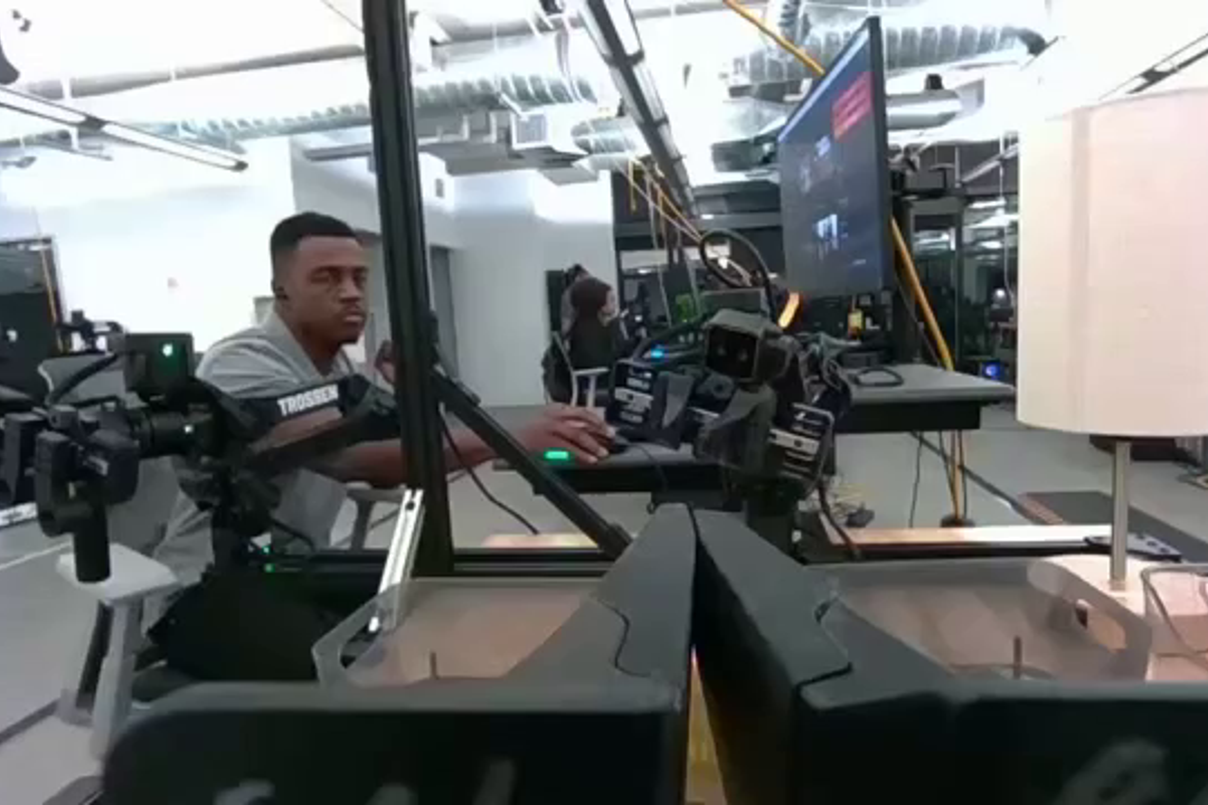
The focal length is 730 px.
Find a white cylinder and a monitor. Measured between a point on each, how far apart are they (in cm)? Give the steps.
White cylinder: pixel (1142, 164), depth ≈ 50.1 cm
Monitor: pixel (835, 180), depth ≈ 119.0 cm
Offset in the image plane ≈ 20.4 cm
Depth offset = 119.0 - 50.1 = 68.9 cm
Straight-line distance = √(offset in the image plane² + depth offset²) = √(20.4² + 68.9²) = 71.9 cm
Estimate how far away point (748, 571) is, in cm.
8.1
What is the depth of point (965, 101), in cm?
461.7
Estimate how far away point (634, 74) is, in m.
3.562
